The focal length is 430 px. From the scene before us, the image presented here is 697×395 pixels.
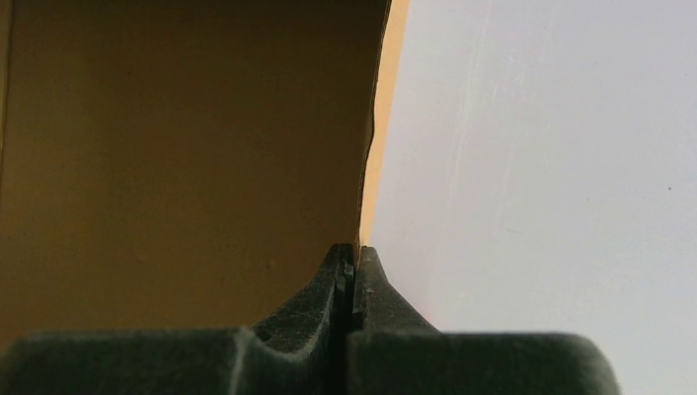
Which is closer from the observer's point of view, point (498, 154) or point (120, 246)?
point (120, 246)

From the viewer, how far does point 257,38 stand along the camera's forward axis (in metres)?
0.183

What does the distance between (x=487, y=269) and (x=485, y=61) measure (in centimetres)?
27.3

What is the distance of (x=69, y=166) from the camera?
20.7 centimetres

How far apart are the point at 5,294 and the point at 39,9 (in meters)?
0.138

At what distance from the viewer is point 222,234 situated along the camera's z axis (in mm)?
194

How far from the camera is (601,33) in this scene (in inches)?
19.39

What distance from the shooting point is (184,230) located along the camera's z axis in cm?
19.8

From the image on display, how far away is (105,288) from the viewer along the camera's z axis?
0.683 feet

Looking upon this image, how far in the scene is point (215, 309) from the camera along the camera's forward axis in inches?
7.75

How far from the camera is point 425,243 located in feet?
1.938

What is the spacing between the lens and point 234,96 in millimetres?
188

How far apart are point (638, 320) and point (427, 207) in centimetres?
30.7

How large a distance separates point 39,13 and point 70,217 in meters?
0.095

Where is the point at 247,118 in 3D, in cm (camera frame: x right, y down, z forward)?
(-4.3, -3.4, 18.7)

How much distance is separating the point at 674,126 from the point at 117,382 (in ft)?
2.020

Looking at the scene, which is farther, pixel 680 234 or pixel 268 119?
pixel 680 234

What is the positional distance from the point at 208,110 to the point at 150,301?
93 mm

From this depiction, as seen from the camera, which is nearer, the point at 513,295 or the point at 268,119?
the point at 268,119

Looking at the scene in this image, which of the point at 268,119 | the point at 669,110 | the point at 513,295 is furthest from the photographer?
the point at 513,295

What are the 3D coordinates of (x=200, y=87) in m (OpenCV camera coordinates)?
(-0.064, -0.048, 0.191)

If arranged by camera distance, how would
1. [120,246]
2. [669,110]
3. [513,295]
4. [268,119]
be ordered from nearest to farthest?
[268,119] → [120,246] → [669,110] → [513,295]

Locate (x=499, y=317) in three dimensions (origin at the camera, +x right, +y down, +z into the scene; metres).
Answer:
(0.209, 0.166, 0.581)
